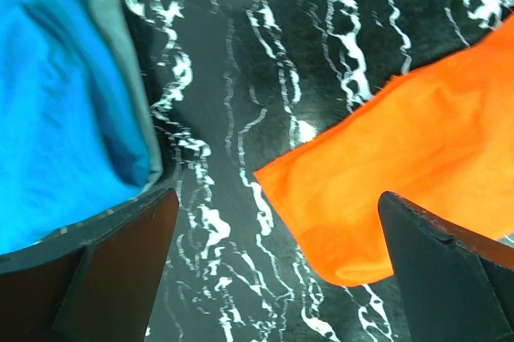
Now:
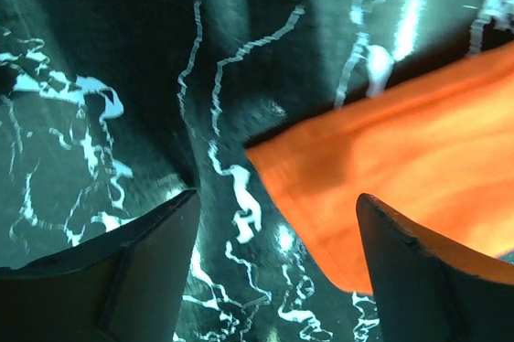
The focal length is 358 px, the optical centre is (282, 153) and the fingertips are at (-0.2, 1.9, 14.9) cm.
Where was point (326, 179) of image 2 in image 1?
[291, 188]
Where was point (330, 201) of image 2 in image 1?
[298, 203]
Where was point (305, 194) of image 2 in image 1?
[284, 198]
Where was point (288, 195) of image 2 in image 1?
[276, 199]
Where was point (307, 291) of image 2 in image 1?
[318, 297]
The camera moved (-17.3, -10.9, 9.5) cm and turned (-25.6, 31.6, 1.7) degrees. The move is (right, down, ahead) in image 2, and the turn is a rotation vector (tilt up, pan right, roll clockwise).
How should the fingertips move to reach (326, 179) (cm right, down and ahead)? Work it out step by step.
In image 1: (291, 188)
Lens distortion: small
With the camera's turn undone = (291, 188) rotated by (25.6, -31.6, -1.7) degrees = (62, 13)
Parallax in x = 62 - 326 = -264 px
Pixels from centre = 62 - 282 = -220 px
Depth = (focal length * move right - pixels from centre * move ahead) / parallax = (358 * (-17.3) - (-220) * 9.5) / (-264) = (-6193.4 - (-2090)) / (-264) = -4103.4 / (-264) = 15.5 cm
Right of the camera = (x - centre x) * depth / focal length = (326 - 282) * 15.5 / 358 = 1.9 cm
Down from the camera = (y - centre y) * depth / focal length = (179 - 153) * 15.5 / 358 = 1.1 cm
Offset = (right, down, depth) - fingertips = (1.9, 1.1, 15.5) - (-0.2, 1.9, 14.9) = (2.1, -0.8, 0.6) cm
Is that point where the fingertips would close? maybe
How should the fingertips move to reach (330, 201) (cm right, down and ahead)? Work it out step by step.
In image 1: (298, 203)
Lens distortion: small
With the camera's turn undone = (298, 203) rotated by (25.6, -31.6, -1.7) degrees = (74, 32)
Parallax in x = 74 - 330 = -256 px
Pixels from centre = 74 - 282 = -208 px
Depth = (focal length * move right - pixels from centre * move ahead) / parallax = (358 * (-17.3) - (-208) * 9.5) / (-256) = (-6193.4 - (-1976)) / (-256) = -4217.4 / (-256) = 16.5 cm
Right of the camera = (x - centre x) * depth / focal length = (330 - 282) * 16.5 / 358 = 2.2 cm
Down from the camera = (y - centre y) * depth / focal length = (201 - 153) * 16.5 / 358 = 2.2 cm
Offset = (right, down, depth) - fingertips = (2.2, 2.2, 16.5) - (-0.2, 1.9, 14.9) = (2.4, 0.3, 1.6) cm
Is that point where the fingertips would close? maybe
